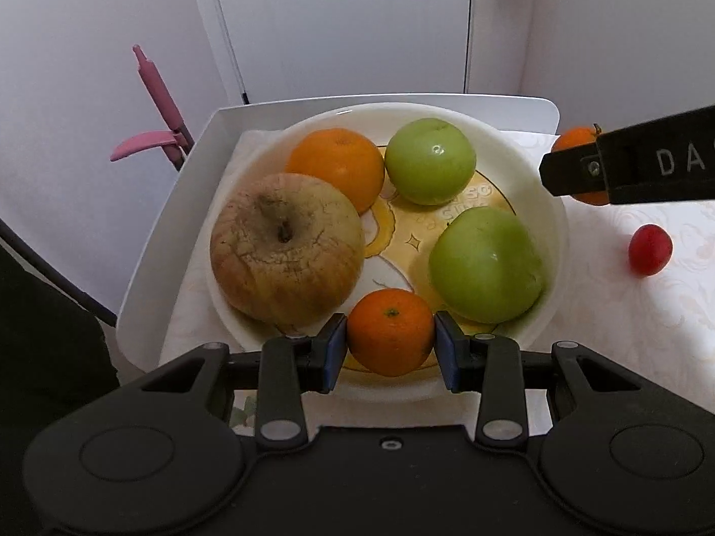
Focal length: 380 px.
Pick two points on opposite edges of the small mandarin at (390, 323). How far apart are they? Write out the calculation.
Physical size ≈ 3.5 cm
Opposite edges: (390, 288), (390, 377)
Size in the image = 377 − 288 = 89 px
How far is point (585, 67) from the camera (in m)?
0.696
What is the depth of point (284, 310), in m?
0.149
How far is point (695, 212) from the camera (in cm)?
23.3
